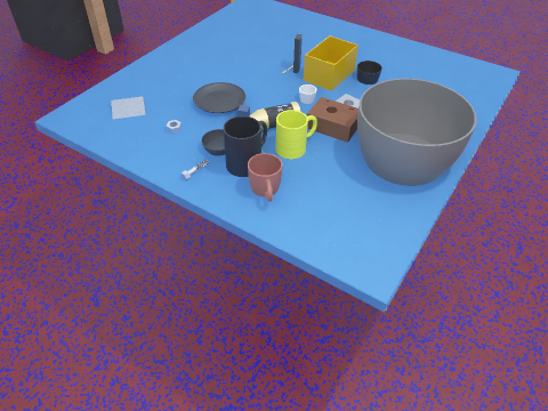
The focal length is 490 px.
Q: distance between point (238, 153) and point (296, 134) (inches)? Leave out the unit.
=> 6
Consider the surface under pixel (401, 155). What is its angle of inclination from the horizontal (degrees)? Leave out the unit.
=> 85
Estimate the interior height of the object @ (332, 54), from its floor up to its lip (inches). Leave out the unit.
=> 3
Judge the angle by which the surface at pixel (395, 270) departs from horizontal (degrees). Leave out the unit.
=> 0
